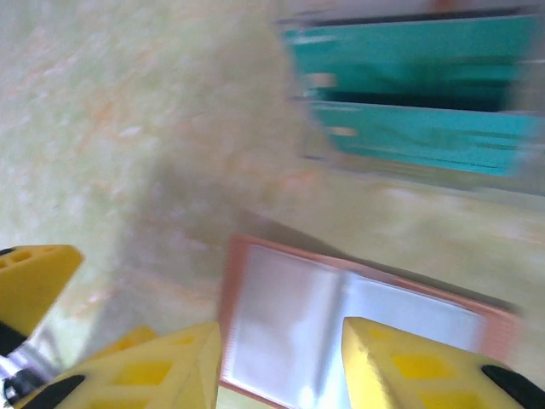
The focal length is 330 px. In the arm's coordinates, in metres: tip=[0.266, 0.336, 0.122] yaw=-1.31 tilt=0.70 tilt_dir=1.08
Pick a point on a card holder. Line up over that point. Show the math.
Card holder: pixel (289, 324)
Where the gripper would land: (381, 270)
Offset right in the image ≈ -0.060 m
Offset up in the image ≈ -0.039 m
Image right, in the arm's axes = (cos(yaw), sin(yaw)) = (cos(-1.31), sin(-1.31)) = (0.258, -0.966)
Image up, in the arm's axes = (-sin(yaw), cos(yaw)) = (0.966, 0.258)
Move = offset right × image right + offset up × image up = -0.060 × (0.258, -0.966) + (-0.039) × (0.966, 0.258) = (-0.053, 0.048) m
Goal = tip + move = (0.266, 0.336) + (-0.053, 0.048) = (0.213, 0.384) m
Distance to move = √((-0.053)² + 0.048²) = 0.072 m
Lined up to begin with (within 0.02 m)? 0.072 ≥ 0.02, so no
